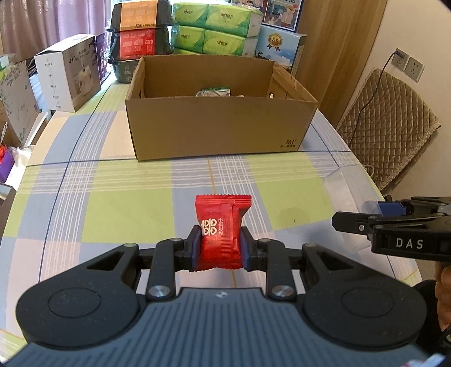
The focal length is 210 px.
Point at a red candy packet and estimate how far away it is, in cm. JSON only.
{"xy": [221, 229], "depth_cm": 14.6}
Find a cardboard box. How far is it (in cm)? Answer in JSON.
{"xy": [220, 130], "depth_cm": 35.5}
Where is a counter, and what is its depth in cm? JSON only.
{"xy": [113, 203], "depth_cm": 30.8}
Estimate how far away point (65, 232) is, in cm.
25.6
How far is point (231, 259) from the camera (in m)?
0.139
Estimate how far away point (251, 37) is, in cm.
48.8
